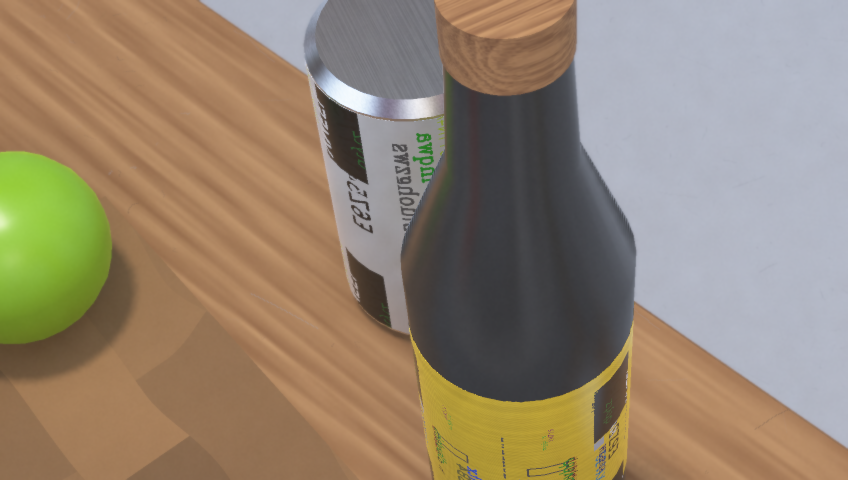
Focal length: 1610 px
What's the length of the vector from the bottle at [518, 261] to pixel [329, 441] in centimetres? Answer: 18.3
What's the z-distance of the bottle at [518, 261] from the camera in centimetres? Answer: 37.8
What distance separates pixel [270, 111] from the camera in centimetres? Answer: 63.3
